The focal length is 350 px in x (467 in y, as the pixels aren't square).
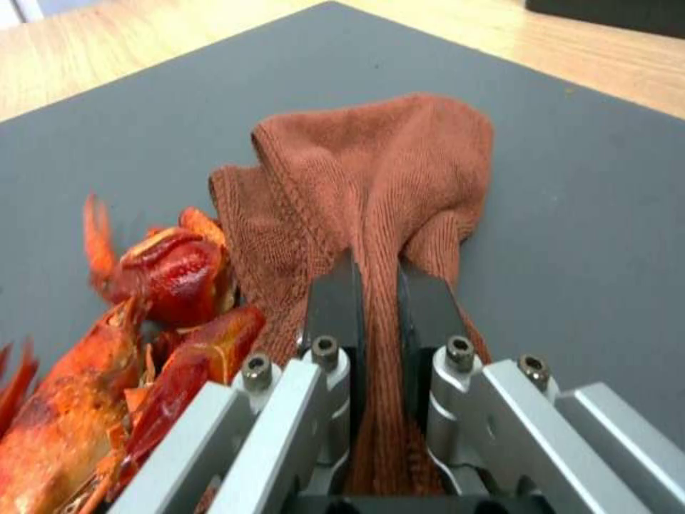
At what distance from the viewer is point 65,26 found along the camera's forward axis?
0.52m

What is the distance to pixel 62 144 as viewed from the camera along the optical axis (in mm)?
257

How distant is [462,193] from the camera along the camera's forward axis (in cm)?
15.1

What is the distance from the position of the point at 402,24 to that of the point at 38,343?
341 mm

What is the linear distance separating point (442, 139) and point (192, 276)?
0.12 meters

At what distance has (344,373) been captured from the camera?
82 mm

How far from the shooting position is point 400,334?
0.361 feet

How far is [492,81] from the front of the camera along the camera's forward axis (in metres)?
0.26

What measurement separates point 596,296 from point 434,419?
92mm

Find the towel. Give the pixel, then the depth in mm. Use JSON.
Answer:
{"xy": [371, 185], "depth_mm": 149}

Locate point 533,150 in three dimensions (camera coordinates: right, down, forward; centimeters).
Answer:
(10.9, -4.7, 19.9)

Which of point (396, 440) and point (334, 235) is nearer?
point (396, 440)

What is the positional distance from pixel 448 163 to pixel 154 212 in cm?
15.7

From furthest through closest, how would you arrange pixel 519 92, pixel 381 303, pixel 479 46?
pixel 479 46 > pixel 519 92 > pixel 381 303

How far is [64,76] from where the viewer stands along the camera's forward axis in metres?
0.37

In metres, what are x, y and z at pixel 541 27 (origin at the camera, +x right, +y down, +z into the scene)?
(0.181, -0.159, 0.315)

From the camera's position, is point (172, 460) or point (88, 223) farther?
point (88, 223)

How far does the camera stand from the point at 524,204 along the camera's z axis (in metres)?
0.17
